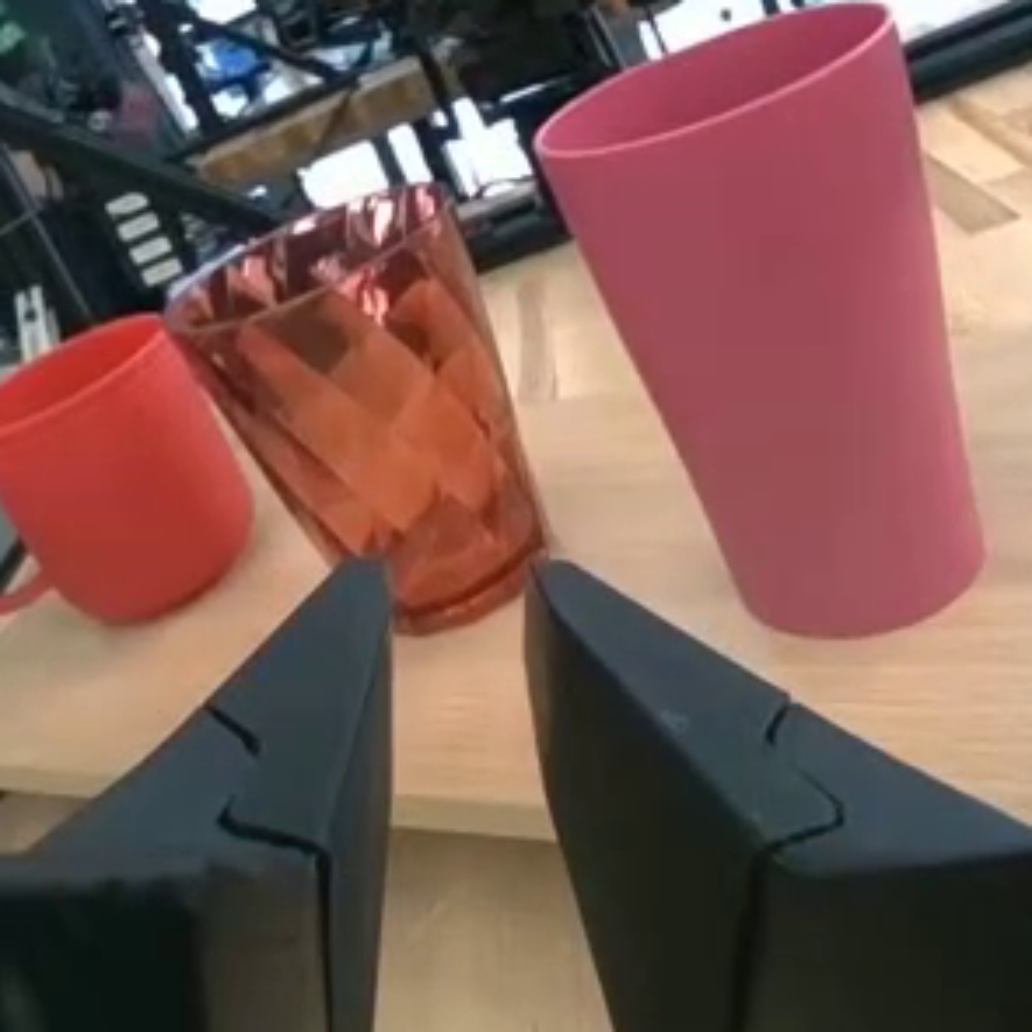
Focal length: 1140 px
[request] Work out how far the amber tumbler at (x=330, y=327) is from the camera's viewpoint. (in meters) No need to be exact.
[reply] 0.29
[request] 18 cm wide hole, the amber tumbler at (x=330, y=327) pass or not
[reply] Yep
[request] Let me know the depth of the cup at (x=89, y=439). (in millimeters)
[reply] 390
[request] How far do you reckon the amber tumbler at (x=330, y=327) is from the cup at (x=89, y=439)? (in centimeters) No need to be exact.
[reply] 13
